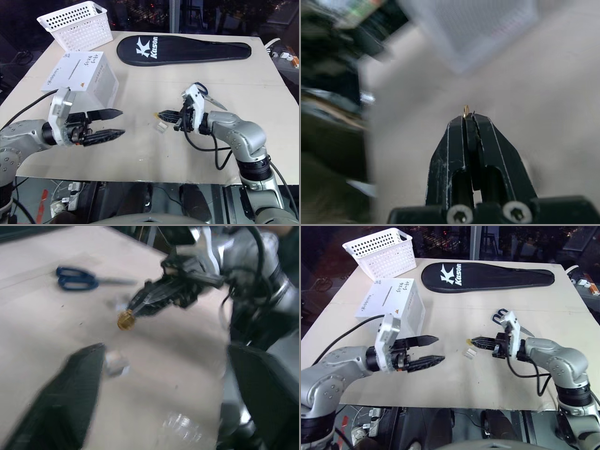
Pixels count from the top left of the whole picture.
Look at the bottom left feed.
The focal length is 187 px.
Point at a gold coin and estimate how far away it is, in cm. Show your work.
Position in the image: (125, 320)
Opposite edges: (126, 310), (126, 330)
Apparent span = 330 − 310 = 20 px
Actual span ≈ 2.2 cm
Distance from the camera = focal length × actual span / apparent span = 187 × 2.2 / 20 = 20.6 cm
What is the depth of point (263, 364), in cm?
7.2
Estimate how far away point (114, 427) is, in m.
0.198
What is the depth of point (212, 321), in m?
0.429
